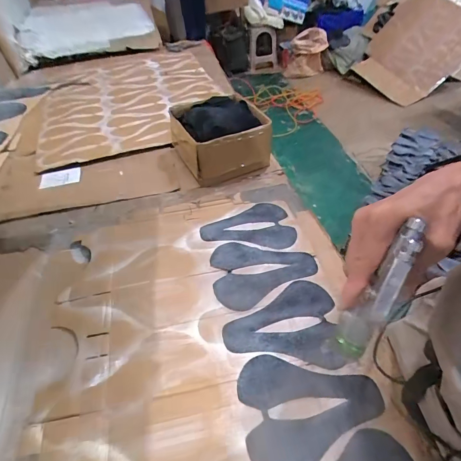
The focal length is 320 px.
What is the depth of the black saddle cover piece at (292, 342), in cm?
63.8
